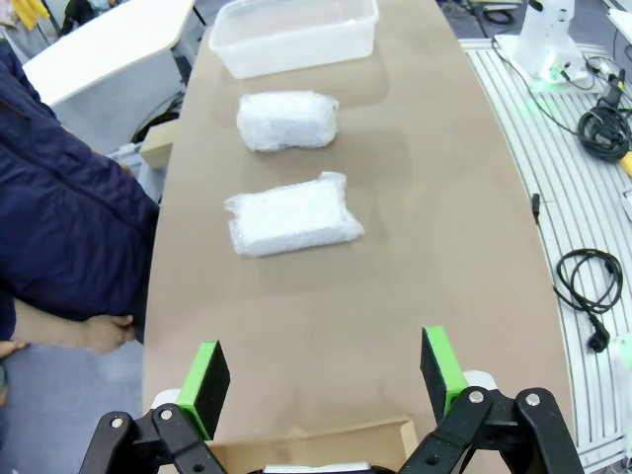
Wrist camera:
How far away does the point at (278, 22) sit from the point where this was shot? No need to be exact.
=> 72 centimetres
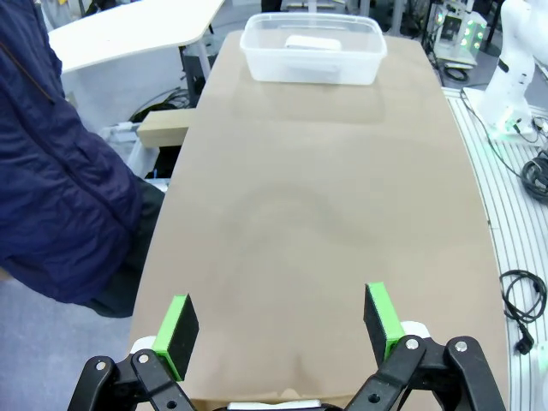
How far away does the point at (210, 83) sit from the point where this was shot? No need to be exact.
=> 71 centimetres
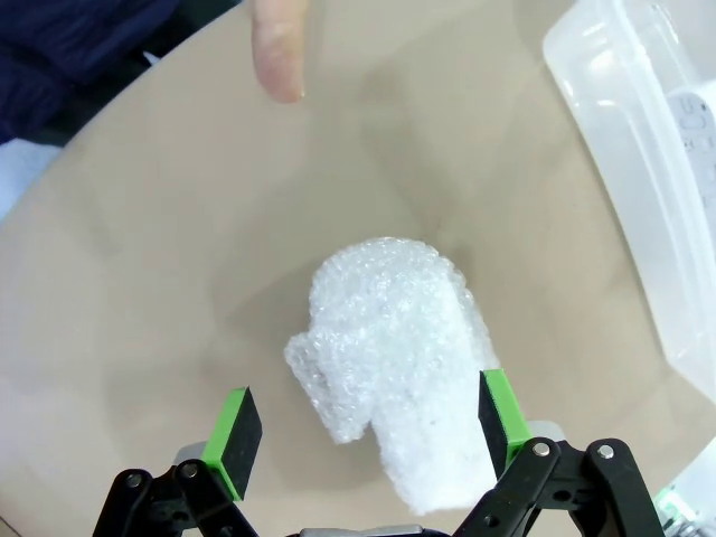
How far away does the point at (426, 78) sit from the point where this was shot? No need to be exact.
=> 22 centimetres
